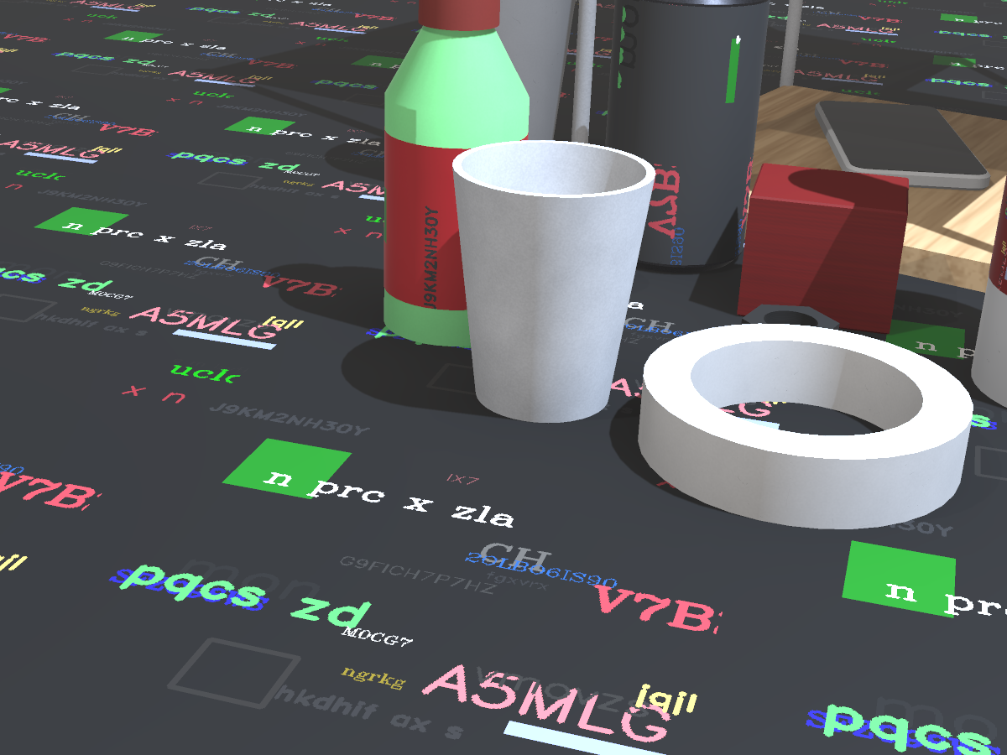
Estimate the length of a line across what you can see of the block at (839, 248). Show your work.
Real span ≈ 6.1 cm
Opposite edges: (745, 237), (900, 256)
Span in pixels = √((900 - 745)² + (256 - 237)²) = 156 px
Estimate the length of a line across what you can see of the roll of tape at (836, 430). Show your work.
Real span ≈ 10.3 cm
Opposite edges: (641, 406), (965, 446)
Span in pixels = √((965 - 641)² + (446 - 406)²) = 326 px
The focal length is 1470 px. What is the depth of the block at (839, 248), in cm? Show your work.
Depth = focal length × real span / span in pixels = 1470 × 6.1 / 156 = 57.5 cm
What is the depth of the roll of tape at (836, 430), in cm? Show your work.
Depth = focal length × real span / span in pixels = 1470 × 10.3 / 326 = 46.4 cm
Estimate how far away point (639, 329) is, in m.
0.591
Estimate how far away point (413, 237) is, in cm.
55.4
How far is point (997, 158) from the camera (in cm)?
79.8
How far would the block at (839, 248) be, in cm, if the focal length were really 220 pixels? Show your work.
Depth = focal length × real span / span in pixels = 220 × 6.1 / 156 = 8.6 cm
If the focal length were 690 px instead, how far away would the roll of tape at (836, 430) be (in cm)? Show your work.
Depth = focal length × real span / span in pixels = 690 × 10.3 / 326 = 21.8 cm
